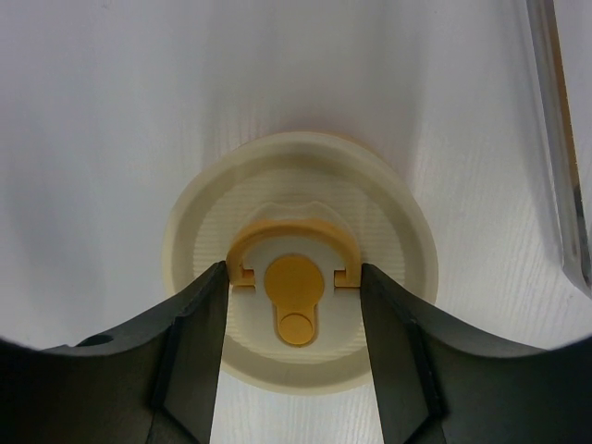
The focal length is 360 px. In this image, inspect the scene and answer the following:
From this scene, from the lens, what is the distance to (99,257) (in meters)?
0.24

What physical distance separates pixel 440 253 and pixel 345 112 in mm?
95

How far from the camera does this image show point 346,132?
19.2cm

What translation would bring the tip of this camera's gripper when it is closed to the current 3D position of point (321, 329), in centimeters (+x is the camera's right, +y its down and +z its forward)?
(1.1, 2.4, 0.2)

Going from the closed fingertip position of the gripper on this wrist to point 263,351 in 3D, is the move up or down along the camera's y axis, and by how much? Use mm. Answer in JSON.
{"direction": "down", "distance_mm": 35}

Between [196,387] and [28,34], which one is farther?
[28,34]

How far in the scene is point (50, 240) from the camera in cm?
24.4

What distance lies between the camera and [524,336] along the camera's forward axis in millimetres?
213

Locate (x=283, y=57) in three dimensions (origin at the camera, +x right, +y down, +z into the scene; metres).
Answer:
(-0.008, -0.087, 0.186)

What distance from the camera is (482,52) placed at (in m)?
0.17

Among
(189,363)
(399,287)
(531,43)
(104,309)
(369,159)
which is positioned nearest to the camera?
(189,363)

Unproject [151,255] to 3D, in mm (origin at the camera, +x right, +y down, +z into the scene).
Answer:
(-97, 19, 235)

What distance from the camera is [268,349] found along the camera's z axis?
158 mm

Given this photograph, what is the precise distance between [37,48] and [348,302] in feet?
0.73

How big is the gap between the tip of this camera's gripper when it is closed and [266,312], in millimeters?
21

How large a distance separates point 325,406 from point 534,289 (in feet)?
0.51

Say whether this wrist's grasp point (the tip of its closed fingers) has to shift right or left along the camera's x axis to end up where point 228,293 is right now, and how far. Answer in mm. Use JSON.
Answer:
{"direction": "left", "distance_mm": 26}

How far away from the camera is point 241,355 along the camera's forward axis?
6.27 inches

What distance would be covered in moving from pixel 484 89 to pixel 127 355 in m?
0.19

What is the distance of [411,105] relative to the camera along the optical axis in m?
0.18

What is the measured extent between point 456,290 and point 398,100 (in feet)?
0.37

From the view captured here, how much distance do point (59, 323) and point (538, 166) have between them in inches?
12.90

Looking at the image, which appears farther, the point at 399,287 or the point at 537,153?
the point at 537,153

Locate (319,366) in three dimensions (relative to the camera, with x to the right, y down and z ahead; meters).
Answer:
(0.009, 0.061, 0.157)

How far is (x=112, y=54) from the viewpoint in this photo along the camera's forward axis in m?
0.20

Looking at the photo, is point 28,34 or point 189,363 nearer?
point 189,363

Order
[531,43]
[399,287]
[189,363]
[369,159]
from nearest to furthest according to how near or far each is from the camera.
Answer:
[189,363], [399,287], [369,159], [531,43]
